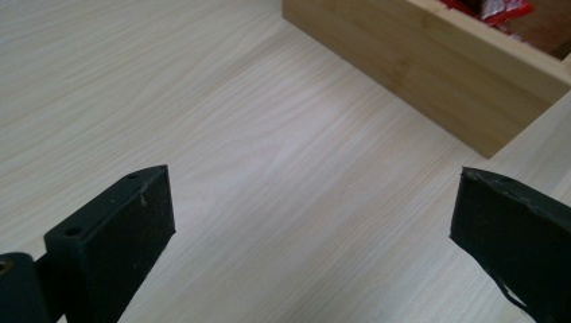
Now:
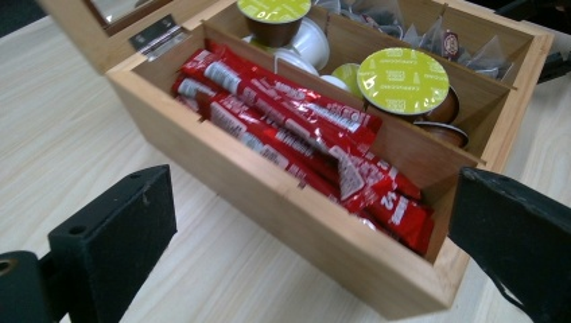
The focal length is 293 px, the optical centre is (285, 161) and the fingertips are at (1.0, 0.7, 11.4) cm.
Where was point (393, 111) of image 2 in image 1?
out of view
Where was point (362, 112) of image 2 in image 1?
out of view
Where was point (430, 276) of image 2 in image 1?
[558, 66]
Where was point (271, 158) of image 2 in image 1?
out of view
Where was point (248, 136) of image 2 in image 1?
out of view
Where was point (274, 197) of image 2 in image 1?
[420, 18]
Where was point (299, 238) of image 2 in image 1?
[423, 76]
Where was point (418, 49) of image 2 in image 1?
out of view
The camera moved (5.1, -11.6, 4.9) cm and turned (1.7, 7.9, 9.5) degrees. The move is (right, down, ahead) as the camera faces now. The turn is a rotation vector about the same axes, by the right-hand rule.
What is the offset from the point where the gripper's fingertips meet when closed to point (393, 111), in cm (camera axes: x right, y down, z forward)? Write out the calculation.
In image 1: out of view, so can't triangulate
Depth ≈ 16.8 cm
Right of the camera = (x - centre x) * depth / focal length = (393 - 285) * 16.8 / 293 = 6.2 cm
Down from the camera = (y - centre y) * depth / focal length = (111 - 161) * 16.8 / 293 = -2.9 cm
Offset = (right, down, depth) - fingertips = (6.2, -2.9, 16.8) - (1.0, 0.7, 11.4) = (5.2, -3.6, 5.4) cm
Between the fingers? no
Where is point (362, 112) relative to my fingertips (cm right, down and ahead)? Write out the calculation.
In image 1: out of view, so can't triangulate
Depth ≈ 18.1 cm
Right of the camera = (x - centre x) * depth / focal length = (362 - 285) * 18.1 / 293 = 4.8 cm
Down from the camera = (y - centre y) * depth / focal length = (112 - 161) * 18.1 / 293 = -3.0 cm
Offset = (right, down, depth) - fingertips = (4.8, -3.0, 18.1) - (1.0, 0.7, 11.4) = (3.8, -3.7, 6.7) cm
Between the fingers? no
